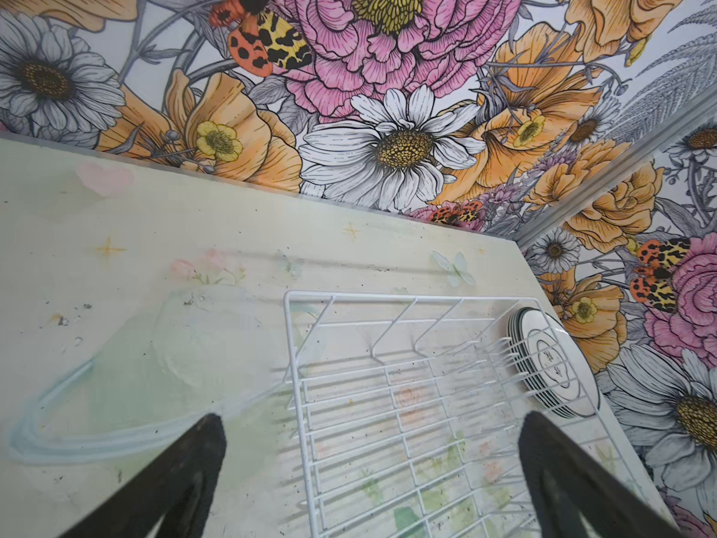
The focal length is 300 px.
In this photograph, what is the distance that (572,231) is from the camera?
0.804 meters

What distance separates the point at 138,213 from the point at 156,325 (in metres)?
0.135

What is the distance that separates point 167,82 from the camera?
14.07 inches

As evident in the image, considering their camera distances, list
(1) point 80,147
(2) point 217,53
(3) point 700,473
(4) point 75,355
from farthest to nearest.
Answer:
(3) point 700,473 → (1) point 80,147 → (2) point 217,53 → (4) point 75,355

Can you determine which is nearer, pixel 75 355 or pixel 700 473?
pixel 75 355

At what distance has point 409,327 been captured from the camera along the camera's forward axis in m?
0.487

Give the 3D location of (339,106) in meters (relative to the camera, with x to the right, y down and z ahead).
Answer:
(-0.026, -0.217, 0.428)

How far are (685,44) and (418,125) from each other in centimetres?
48.4

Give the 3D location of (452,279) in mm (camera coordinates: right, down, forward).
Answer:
(194, 18, 616)

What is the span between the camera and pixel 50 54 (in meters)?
0.314

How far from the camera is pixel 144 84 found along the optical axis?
0.354 m

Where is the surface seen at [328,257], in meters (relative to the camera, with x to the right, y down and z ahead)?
(-0.045, -0.018, 0.477)

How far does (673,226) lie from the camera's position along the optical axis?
2.080ft

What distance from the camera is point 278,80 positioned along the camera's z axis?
381 mm

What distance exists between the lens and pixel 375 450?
1.183 ft

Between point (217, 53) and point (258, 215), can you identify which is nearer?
point (217, 53)

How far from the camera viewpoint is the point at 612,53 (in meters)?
0.462

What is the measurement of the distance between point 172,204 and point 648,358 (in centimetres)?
96.9

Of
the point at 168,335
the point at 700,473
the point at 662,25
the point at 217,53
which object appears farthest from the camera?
the point at 700,473

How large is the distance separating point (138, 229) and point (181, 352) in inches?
5.72

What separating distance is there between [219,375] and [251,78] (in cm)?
32.3

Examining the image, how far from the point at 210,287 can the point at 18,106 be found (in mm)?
273

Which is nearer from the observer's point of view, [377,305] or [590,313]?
[377,305]
